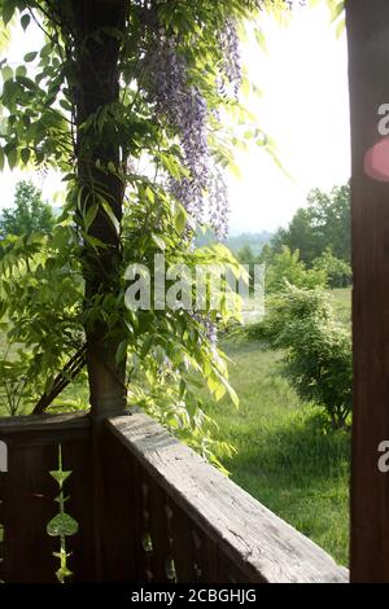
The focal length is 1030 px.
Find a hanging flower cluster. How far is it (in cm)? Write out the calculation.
Position in the image: (193, 123)
Opposite edges: (160, 27), (217, 237)
Size in pixels = sqrt((217 - 160)^2 + (237 - 27)^2) = 218 px
True size ≈ 69.1 cm
Depth = focal length * true size / size in pixels = 1030 * 69.1 / 218 = 326.5 cm
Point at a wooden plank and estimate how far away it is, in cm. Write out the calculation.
Position in the image: (223, 509)
Opposite edges: (112, 419), (345, 579)
Size in pixels = sqrt((345 - 112)^2 + (579 - 419)^2) = 283 px
True size ≈ 70.5 cm
Depth = focal length * true size / size in pixels = 1030 * 70.5 / 283 = 256.6 cm
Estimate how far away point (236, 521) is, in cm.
254.7
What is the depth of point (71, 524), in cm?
327.5
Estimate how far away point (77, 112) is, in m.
3.197
